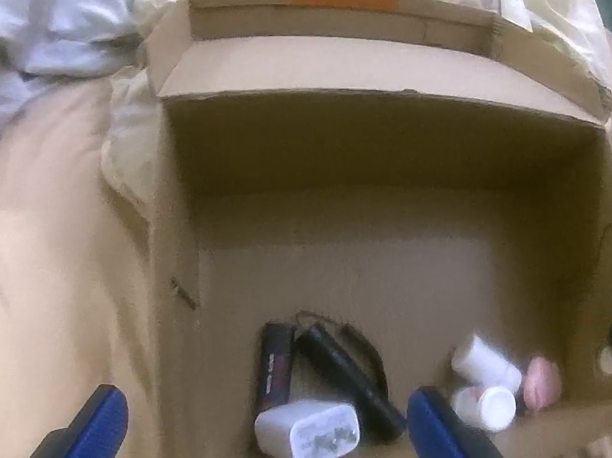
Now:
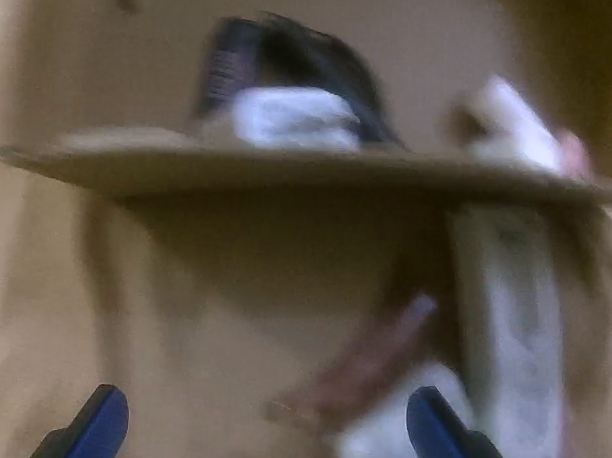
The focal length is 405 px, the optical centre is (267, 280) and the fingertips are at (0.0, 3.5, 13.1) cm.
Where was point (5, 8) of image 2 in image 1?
[83, 268]
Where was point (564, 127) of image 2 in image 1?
[538, 350]
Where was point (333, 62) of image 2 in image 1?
[348, 355]
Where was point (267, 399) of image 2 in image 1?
out of view
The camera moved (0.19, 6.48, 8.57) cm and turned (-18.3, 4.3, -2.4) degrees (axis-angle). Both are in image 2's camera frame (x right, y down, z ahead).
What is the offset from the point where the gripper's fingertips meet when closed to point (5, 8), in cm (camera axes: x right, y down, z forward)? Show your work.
In image 1: (83, 268)
Lens distortion: too large to triangulate
Depth ≈ 16.9 cm
Right of the camera ≈ -16.3 cm
Down from the camera ≈ -16.9 cm
Offset = (right, down, depth) - fingertips = (-16.3, -16.9, 16.9) - (0.0, 3.5, 13.1) = (-16.3, -20.4, 3.8) cm
Between the fingers? no
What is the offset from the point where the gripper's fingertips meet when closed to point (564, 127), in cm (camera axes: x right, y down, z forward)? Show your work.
In image 1: (538, 350)
Lens distortion: too large to triangulate
Depth ≈ 17.8 cm
Right of the camera ≈ 17.4 cm
Down from the camera ≈ -9.0 cm
Offset = (right, down, depth) - fingertips = (17.4, -9.0, 17.8) - (0.0, 3.5, 13.1) = (17.4, -12.5, 4.7) cm
Between the fingers? no
